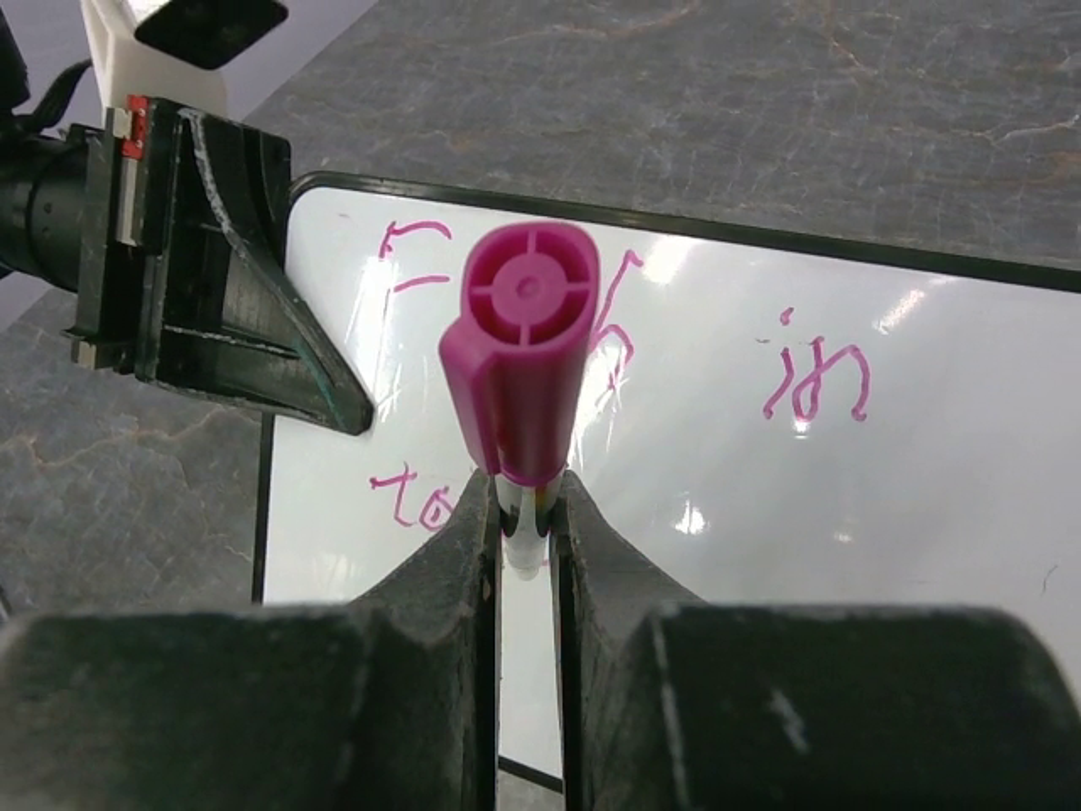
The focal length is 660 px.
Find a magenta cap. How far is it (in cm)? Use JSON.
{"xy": [516, 347], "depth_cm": 6.1}
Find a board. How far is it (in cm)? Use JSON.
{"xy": [808, 429], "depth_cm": 20.1}
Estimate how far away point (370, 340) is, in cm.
25.8
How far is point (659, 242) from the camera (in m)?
0.213
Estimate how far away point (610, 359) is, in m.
0.224
